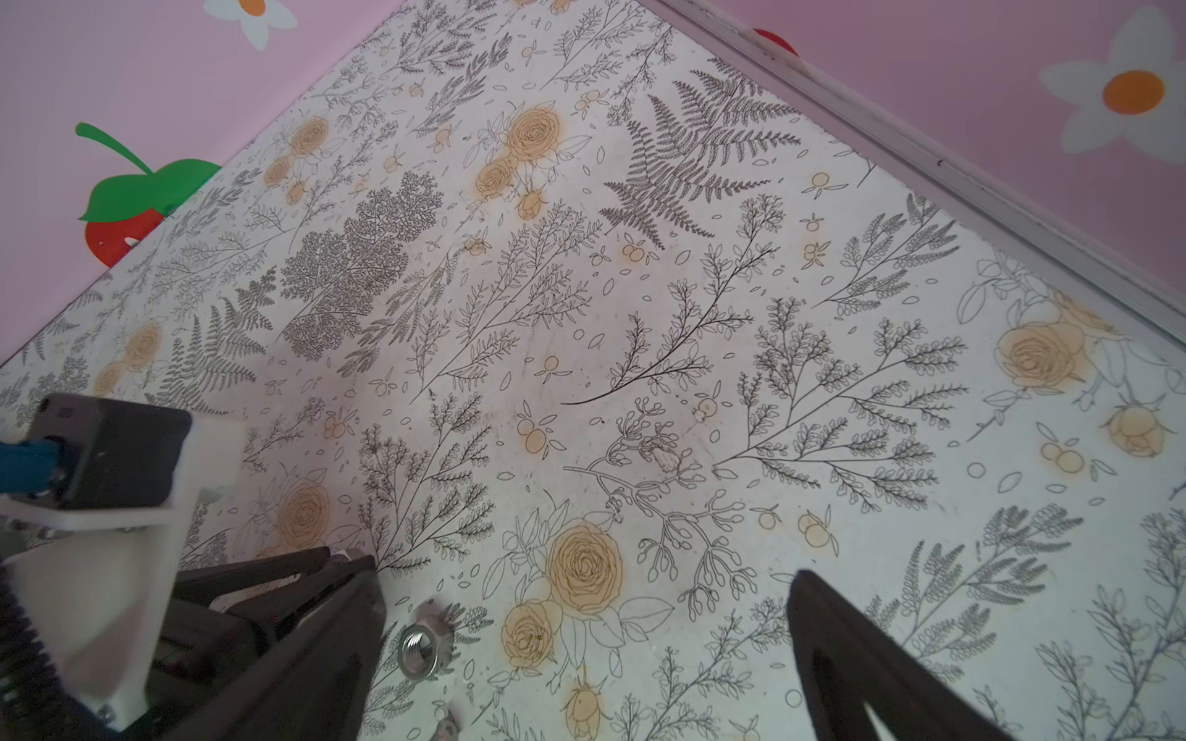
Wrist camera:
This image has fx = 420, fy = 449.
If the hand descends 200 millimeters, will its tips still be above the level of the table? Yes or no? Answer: no
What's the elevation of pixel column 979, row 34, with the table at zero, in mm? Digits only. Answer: 21
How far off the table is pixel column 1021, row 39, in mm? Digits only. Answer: 27
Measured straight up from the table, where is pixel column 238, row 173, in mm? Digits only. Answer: 0
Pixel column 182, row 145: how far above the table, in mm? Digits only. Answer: 15
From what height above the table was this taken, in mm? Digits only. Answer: 218
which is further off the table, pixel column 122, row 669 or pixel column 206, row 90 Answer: pixel column 122, row 669
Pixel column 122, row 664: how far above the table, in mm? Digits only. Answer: 121
